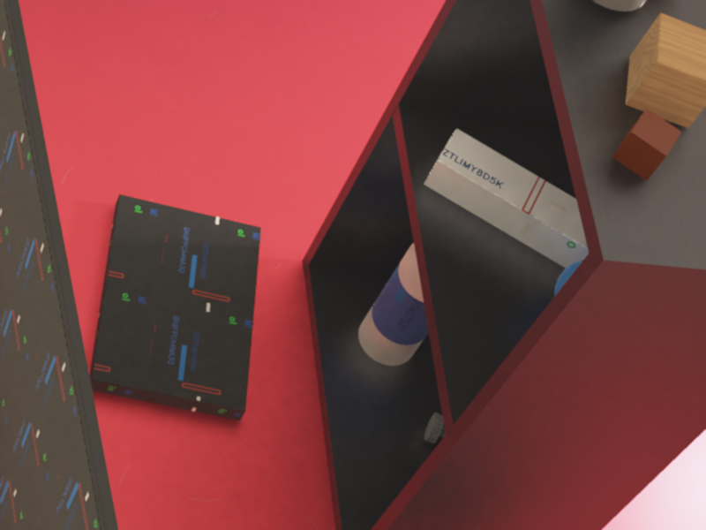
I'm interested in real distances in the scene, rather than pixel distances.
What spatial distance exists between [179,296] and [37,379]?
0.502m

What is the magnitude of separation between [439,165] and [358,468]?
0.325 meters

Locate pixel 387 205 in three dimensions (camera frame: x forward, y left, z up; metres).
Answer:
(1.634, -0.034, 0.058)

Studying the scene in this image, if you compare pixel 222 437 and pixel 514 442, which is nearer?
pixel 514 442

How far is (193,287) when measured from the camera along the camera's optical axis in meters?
1.639

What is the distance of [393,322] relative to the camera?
161.7 centimetres

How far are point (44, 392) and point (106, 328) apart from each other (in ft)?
1.541

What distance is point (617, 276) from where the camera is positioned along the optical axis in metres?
1.138

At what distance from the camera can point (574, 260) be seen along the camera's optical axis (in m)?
1.449

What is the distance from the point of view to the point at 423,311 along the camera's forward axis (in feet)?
5.219

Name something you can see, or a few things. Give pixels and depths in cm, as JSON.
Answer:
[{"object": "block", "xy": [669, 71], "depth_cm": 117.5}, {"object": "cube", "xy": [647, 144], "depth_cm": 115.2}]

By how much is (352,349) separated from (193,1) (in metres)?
0.465

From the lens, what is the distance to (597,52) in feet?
4.034

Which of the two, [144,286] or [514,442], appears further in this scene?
[144,286]

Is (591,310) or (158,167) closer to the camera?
(591,310)

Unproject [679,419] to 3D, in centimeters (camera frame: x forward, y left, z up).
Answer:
(133.2, -25.8, -12.1)

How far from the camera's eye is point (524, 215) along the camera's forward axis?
1.436 metres

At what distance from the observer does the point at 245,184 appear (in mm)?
1757
